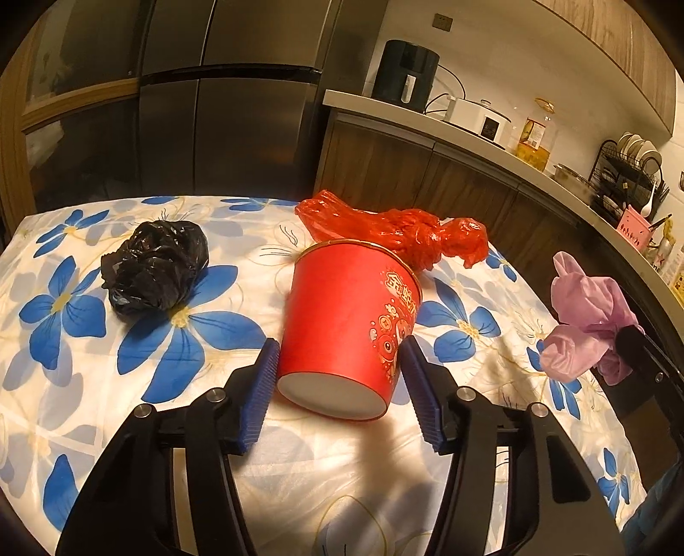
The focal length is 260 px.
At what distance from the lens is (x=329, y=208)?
181 mm

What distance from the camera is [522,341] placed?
8.40 inches

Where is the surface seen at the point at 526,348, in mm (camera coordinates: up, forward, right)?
(-66, 204, 181)

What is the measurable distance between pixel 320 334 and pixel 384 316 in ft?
0.103

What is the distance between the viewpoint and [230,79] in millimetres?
521

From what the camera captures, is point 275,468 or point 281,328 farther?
point 281,328

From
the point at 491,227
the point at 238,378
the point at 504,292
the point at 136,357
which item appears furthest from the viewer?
the point at 491,227

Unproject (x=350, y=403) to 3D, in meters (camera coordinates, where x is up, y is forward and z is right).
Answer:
(-0.055, 0.109, 0.004)

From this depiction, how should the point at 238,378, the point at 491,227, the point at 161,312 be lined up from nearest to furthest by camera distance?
the point at 238,378, the point at 161,312, the point at 491,227

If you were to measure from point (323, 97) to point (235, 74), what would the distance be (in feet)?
0.868

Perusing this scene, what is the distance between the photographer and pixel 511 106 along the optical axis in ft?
2.823

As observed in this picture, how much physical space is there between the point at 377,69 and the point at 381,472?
1366 millimetres

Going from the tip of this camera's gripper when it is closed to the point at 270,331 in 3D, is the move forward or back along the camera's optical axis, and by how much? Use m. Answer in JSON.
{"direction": "forward", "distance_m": 0.026}

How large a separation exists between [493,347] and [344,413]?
14.7 cm

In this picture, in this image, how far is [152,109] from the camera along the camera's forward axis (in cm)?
59.9

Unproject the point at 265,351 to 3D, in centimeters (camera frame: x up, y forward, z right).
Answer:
(-3.0, 10.5, -3.1)

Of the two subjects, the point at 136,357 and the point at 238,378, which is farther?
the point at 136,357

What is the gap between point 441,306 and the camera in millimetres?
217

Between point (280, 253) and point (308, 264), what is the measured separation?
7.6 centimetres

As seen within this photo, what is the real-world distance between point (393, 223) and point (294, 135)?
0.534 metres

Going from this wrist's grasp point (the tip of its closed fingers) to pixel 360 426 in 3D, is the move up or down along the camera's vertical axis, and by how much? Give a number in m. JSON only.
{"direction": "down", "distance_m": 0.042}

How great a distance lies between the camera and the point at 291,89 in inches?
20.72

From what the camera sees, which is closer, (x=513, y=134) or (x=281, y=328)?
(x=281, y=328)

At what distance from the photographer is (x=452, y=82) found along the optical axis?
0.881m

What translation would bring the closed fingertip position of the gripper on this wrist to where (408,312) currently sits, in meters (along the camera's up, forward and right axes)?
(0.017, 0.006, 0.036)

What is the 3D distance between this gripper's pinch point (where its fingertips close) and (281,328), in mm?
47

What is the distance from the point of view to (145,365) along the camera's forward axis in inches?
4.44
